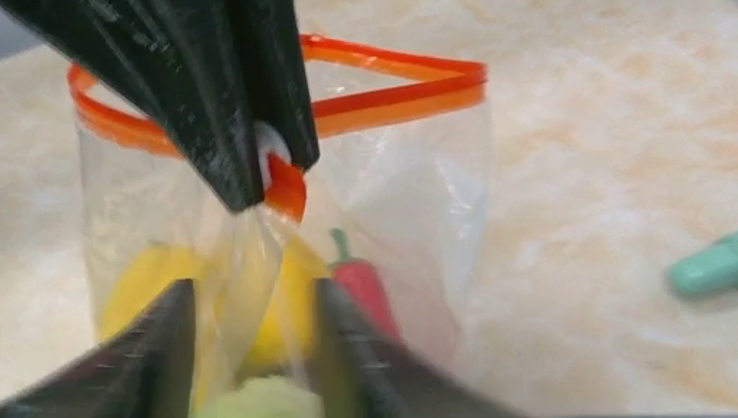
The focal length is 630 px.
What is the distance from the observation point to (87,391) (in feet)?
0.259

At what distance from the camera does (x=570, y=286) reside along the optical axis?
0.414 m

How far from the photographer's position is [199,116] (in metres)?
0.126

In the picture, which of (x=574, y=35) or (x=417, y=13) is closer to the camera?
(x=574, y=35)

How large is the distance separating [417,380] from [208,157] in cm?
6.8

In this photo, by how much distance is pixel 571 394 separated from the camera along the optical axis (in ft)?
1.213

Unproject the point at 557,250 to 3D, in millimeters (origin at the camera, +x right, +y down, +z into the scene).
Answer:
(120, 27, 431)

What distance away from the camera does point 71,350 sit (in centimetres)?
40.5

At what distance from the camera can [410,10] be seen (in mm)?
615

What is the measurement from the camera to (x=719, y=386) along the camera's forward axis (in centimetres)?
36.9

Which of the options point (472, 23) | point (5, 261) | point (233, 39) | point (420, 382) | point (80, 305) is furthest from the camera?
point (472, 23)

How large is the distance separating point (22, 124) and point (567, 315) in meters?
0.501

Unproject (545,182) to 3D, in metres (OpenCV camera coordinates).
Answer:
(0.122, -0.019, 0.468)

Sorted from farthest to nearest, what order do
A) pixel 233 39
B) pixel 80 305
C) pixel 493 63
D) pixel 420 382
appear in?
1. pixel 493 63
2. pixel 80 305
3. pixel 233 39
4. pixel 420 382

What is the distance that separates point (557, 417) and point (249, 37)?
12.14 inches

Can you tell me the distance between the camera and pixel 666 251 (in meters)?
0.426

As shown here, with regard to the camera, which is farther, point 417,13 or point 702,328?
point 417,13

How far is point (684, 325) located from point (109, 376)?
37.8 cm

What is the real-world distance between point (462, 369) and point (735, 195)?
8.71 inches

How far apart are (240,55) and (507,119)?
1.342 feet

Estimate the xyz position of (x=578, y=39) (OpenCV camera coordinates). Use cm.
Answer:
(17.6, -14.5, 56.7)

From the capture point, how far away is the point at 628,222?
44.2cm
